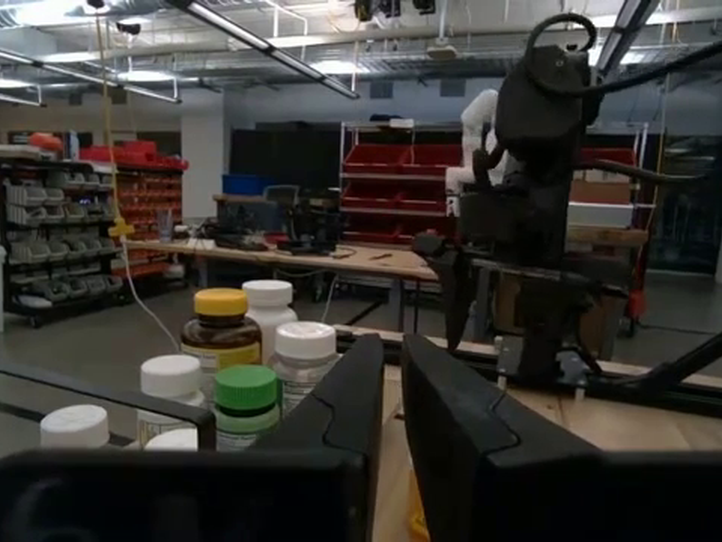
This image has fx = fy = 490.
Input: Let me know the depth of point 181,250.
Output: 3.17 m
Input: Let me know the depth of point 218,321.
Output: 0.43 m
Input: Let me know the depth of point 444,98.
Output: 5.21 m
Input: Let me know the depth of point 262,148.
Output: 4.93 m
